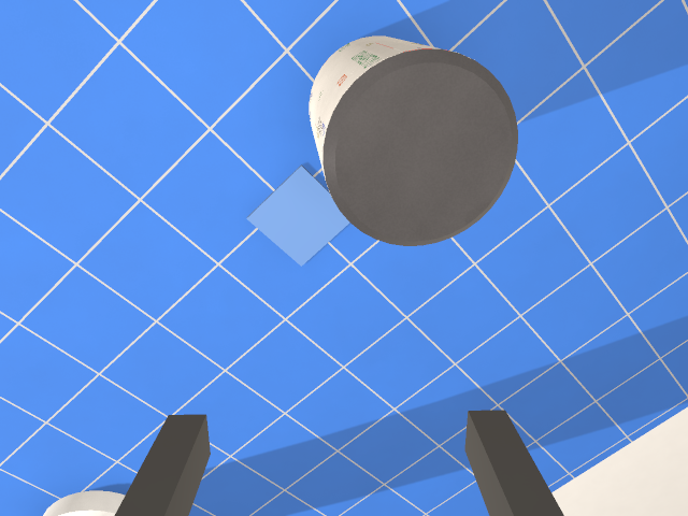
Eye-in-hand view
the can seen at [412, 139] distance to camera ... 7 inches
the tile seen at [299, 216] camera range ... 12 inches
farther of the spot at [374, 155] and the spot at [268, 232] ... the spot at [268, 232]
